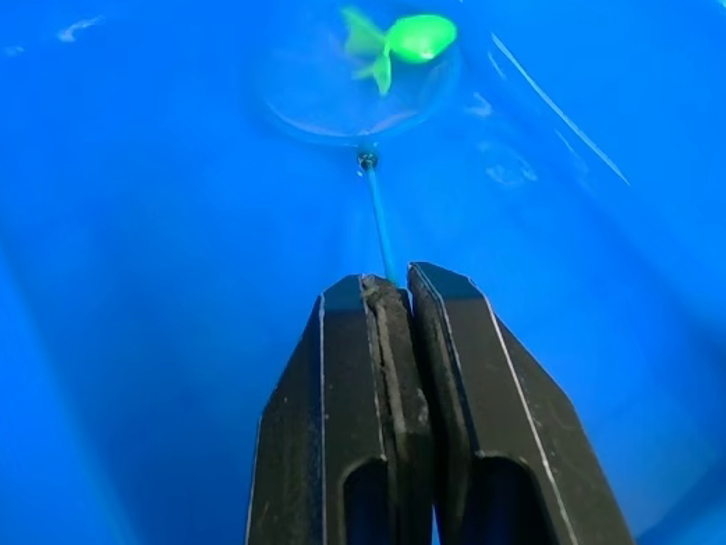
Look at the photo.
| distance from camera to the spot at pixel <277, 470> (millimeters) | 57 |
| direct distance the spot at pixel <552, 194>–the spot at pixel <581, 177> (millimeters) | 11 |
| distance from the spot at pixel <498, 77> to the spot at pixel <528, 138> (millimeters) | 23 |
